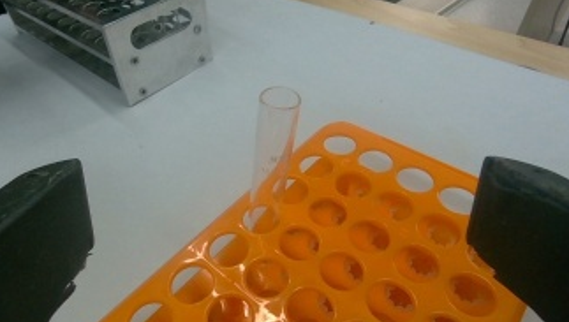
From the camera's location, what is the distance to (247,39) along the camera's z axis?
0.412 meters

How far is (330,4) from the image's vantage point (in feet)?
1.705

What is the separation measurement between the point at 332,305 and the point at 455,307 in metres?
0.048

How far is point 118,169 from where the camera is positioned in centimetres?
27.3

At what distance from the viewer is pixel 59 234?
68 millimetres

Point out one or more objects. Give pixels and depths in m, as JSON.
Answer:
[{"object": "orange tube rack", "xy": [337, 287], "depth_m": 0.159}, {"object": "metal rack", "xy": [134, 34], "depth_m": 0.314}]

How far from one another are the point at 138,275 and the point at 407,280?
0.145m

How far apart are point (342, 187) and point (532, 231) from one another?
12.8 cm

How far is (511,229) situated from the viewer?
7.8 centimetres

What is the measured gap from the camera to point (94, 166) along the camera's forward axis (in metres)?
0.276

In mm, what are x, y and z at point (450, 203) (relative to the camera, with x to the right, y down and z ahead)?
(86, 22, 207)

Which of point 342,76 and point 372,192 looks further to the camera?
point 342,76

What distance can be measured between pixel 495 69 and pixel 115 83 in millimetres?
337

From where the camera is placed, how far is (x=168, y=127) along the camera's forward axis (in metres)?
0.308

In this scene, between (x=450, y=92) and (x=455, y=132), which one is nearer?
(x=455, y=132)

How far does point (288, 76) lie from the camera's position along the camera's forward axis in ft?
1.175

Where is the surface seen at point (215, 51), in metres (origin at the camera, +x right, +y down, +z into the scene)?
(-0.072, -0.113, 0.395)

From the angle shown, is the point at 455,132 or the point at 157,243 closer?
the point at 157,243
